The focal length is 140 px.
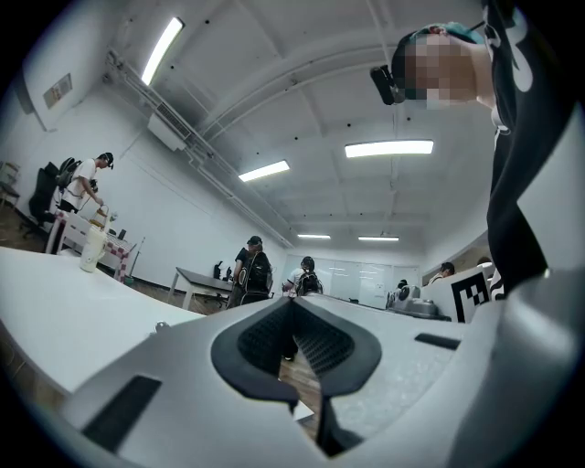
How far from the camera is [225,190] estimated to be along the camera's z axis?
3140 millimetres

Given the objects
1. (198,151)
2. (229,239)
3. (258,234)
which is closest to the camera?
(198,151)

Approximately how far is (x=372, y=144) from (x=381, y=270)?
13.912 ft

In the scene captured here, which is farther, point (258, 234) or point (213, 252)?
point (258, 234)

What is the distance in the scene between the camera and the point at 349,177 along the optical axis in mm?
2999

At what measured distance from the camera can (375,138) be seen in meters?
1.953

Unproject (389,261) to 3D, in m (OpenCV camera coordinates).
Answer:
(3.441, 1.071, 4.134)

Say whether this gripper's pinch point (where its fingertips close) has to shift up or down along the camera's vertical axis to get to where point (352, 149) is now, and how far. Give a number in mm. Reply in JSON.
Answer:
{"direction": "up", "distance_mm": 1116}

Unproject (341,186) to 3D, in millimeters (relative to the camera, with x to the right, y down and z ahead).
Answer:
(1286, -1170, 3317)

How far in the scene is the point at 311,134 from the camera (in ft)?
7.408

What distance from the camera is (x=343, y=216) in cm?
461.4

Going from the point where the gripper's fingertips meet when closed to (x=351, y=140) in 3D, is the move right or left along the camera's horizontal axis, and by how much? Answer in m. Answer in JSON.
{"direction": "right", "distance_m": 1.100}

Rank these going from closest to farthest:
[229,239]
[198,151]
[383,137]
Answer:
[383,137]
[198,151]
[229,239]

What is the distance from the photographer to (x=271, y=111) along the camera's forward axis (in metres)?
1.925

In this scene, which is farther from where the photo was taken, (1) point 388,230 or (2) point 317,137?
(1) point 388,230

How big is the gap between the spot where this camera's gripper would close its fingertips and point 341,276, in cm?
512.5

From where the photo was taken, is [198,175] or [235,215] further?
[235,215]

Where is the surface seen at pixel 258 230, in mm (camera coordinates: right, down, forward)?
(-1190, -20, 4819)

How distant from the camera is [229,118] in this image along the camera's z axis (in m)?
2.041

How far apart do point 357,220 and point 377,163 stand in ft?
7.508

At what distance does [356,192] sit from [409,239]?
2.995 meters

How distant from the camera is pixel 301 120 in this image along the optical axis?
6.613ft

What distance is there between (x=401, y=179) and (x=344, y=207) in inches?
73.95

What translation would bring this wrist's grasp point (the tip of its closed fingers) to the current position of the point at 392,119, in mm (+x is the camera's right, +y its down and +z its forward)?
(1620, -1862, 1417)

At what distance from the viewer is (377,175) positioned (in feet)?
8.742

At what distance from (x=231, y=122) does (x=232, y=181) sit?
5.883 ft

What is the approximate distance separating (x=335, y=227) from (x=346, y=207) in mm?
1241
